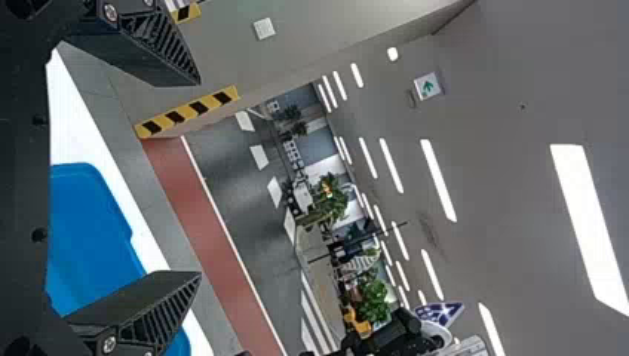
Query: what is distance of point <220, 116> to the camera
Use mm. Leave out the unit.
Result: 2920
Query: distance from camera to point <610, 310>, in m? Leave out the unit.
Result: 2.373
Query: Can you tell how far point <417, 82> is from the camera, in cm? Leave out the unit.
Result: 335.2
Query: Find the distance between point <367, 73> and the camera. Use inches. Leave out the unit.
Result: 234.3
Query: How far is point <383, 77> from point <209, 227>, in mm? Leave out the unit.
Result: 3608
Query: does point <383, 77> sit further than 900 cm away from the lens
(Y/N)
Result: N
